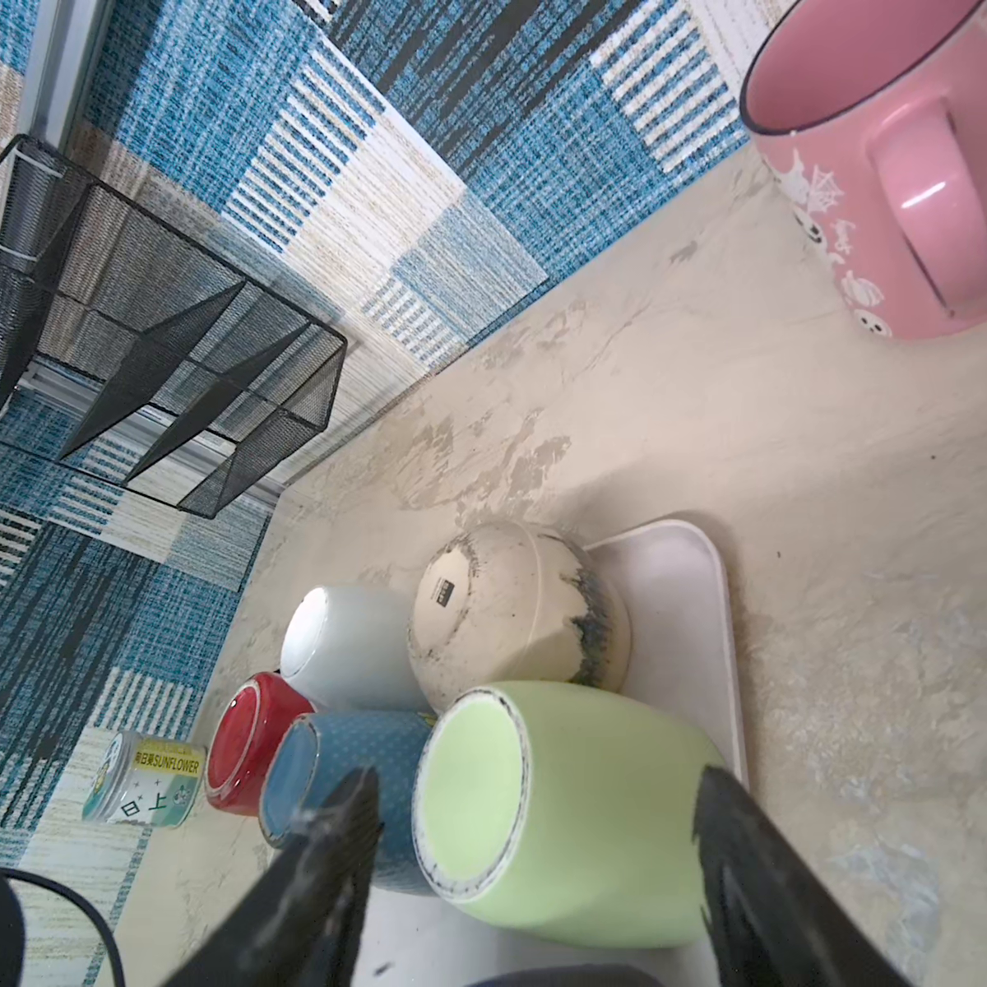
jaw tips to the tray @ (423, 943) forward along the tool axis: 10.3 centimetres
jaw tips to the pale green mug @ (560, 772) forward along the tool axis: 5.2 centimetres
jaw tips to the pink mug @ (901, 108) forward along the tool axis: 13.4 centimetres
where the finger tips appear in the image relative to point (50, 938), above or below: above
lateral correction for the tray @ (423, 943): left by 6.3 centimetres
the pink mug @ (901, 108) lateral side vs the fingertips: right
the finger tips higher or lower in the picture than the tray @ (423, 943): higher
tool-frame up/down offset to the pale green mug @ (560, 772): down by 5.9 centimetres
